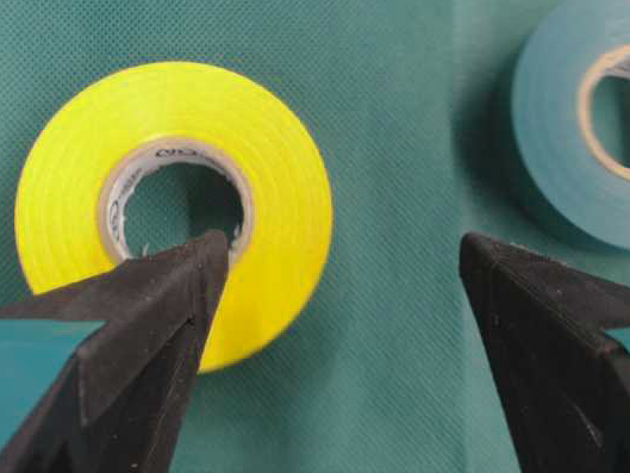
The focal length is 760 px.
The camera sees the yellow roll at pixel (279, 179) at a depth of 18.2cm.
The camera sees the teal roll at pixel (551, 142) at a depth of 18.9cm.
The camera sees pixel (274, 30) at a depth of 20.5cm.
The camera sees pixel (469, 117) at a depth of 20.7cm.
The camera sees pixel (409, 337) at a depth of 19.8cm.
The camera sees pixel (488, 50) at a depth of 21.0cm.
